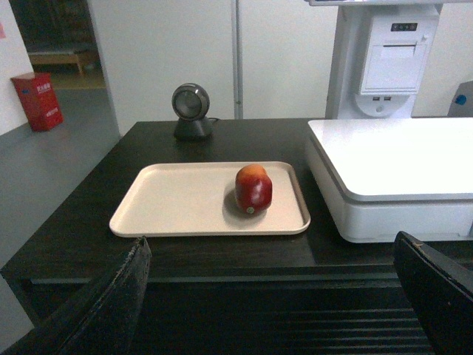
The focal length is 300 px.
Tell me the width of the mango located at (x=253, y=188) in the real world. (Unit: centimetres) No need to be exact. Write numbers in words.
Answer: six centimetres
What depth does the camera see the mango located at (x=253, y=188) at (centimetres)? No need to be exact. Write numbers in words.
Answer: forty-four centimetres
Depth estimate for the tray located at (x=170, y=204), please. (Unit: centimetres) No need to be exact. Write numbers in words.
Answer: fifty centimetres
